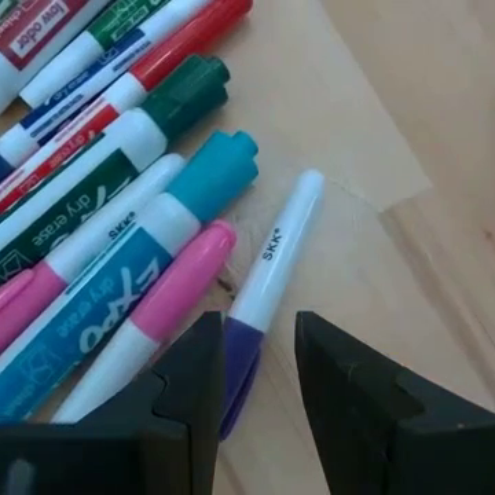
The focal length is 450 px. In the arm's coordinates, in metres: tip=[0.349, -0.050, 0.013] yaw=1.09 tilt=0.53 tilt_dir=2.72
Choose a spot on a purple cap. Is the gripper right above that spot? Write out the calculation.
Purple cap: at (242, 360)
Where the gripper would land: (256, 325)
Error right in the image ≈ -0.004 m
Error up in the image ≈ -0.010 m
Image right, in the arm's axes = (cos(yaw), sin(yaw)) = (cos(1.09), sin(1.09)) = (0.462, 0.887)
Image up, in the arm's axes = (-sin(yaw), cos(yaw)) = (-0.887, 0.462)
Move = error right × image right + error up × image up = -0.004 × (0.462, 0.887) + (-0.010) × (-0.887, 0.462) = (0.007, -0.008) m
Goal = tip + move = (0.349, -0.050) + (0.007, -0.008) = (0.356, -0.058) m
Distance to move = √(0.007² + (-0.008)²) = 0.011 m
Lined up (within 0.02 m)? 0.011 < 0.02, so yes
